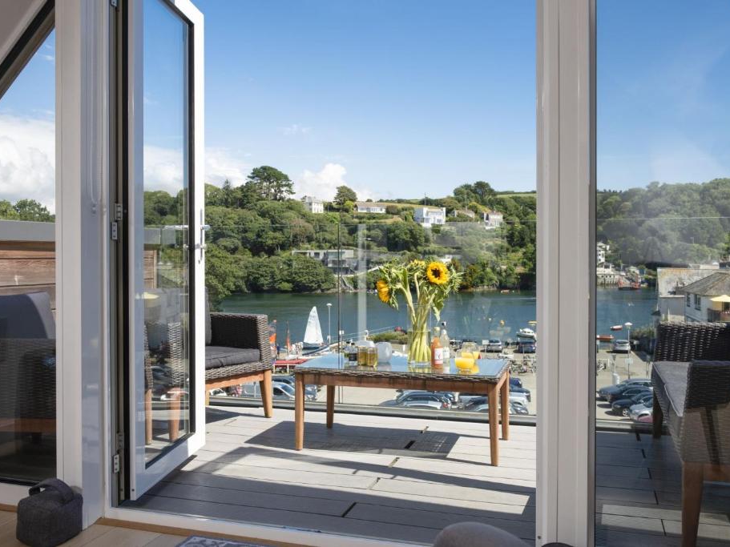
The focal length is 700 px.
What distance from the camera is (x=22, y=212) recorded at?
287 centimetres

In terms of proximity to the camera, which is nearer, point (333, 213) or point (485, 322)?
point (485, 322)

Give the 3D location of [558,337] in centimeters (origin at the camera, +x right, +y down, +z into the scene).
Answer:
(61, 20, 221)

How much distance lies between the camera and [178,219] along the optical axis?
3.30 meters

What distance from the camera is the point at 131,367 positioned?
2.82 metres

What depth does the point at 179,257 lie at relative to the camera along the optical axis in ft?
10.9

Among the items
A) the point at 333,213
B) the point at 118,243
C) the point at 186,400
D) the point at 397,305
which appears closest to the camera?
the point at 118,243

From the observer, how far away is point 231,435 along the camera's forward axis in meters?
4.12

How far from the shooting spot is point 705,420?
202 centimetres

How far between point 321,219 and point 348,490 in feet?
13.0

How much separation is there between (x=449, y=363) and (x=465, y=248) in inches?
55.3

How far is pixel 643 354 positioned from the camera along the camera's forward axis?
2.15 m

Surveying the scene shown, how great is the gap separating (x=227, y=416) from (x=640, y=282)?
321cm

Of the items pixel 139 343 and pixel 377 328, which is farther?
pixel 377 328

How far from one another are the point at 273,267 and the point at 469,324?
2055 millimetres

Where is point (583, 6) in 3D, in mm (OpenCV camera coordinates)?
(679, -831, 2172)

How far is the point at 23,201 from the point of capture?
288cm

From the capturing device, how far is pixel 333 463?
3582mm

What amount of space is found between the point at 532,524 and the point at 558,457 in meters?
0.61

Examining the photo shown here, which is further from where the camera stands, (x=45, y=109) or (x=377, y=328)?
(x=377, y=328)

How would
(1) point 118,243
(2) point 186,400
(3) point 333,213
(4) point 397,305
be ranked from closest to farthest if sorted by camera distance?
(1) point 118,243, (2) point 186,400, (4) point 397,305, (3) point 333,213

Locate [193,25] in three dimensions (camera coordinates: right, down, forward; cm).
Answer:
(-85, -123, 343)

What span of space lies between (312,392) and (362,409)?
547mm
